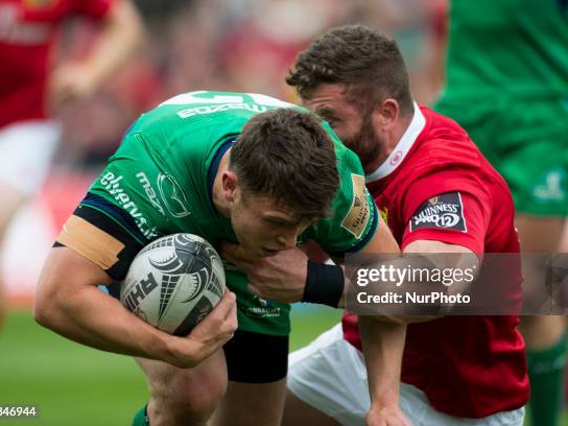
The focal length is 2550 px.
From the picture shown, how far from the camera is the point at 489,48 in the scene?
1370 centimetres

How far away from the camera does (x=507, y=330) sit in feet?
32.9

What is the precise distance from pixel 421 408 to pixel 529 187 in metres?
3.27

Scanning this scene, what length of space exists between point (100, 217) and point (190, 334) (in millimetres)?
501

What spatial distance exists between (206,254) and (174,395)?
833 millimetres

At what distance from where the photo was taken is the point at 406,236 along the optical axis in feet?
29.3

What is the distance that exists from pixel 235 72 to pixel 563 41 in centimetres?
1376

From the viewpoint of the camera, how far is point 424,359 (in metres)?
9.96

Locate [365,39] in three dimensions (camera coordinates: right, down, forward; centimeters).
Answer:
(31, -65, 955)

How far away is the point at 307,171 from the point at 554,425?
4.85 m

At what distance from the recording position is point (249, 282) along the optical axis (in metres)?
9.18

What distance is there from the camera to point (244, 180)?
8063 mm

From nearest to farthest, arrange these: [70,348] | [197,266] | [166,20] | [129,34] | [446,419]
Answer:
[197,266], [446,419], [129,34], [70,348], [166,20]

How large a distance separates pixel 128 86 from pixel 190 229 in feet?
60.8

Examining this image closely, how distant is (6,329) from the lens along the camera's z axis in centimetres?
2249

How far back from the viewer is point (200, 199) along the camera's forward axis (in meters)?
8.64

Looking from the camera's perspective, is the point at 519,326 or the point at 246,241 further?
the point at 519,326

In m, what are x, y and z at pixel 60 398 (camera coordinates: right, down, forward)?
(-1.47, 1.21, 16.70)

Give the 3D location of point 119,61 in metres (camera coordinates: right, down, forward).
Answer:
(-1.06, -0.98, 16.45)

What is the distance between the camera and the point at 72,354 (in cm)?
2042

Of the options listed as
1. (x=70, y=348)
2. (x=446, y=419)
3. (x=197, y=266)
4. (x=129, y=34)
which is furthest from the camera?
(x=70, y=348)

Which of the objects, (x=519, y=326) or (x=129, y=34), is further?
(x=129, y=34)
